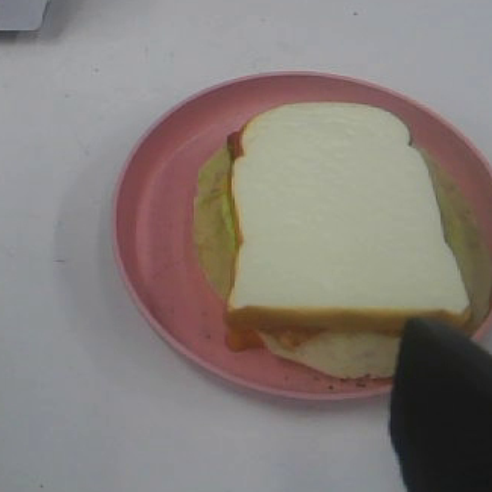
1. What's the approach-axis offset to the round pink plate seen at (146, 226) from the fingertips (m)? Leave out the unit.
0.287
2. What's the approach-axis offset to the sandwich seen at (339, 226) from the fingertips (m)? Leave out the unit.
0.230
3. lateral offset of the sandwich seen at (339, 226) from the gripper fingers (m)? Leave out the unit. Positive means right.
+0.085
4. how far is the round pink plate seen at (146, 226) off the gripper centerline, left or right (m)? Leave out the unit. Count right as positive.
-0.010
